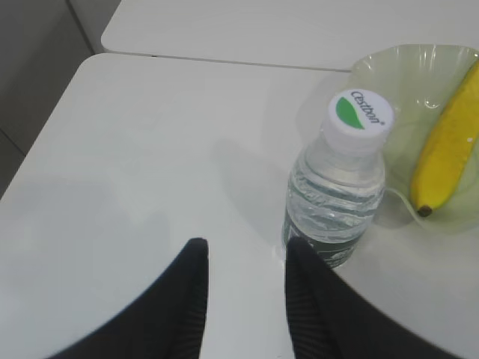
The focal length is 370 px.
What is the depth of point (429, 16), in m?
0.508
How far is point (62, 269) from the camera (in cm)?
32.1
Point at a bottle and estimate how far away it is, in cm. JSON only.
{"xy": [337, 177], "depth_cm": 20.3}
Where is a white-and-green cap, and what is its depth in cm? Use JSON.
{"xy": [356, 129], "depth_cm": 17.0}
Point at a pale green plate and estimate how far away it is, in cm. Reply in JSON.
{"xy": [416, 76], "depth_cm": 39.6}
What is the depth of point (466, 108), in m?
0.358
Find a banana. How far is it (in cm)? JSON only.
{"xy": [446, 151], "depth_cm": 33.4}
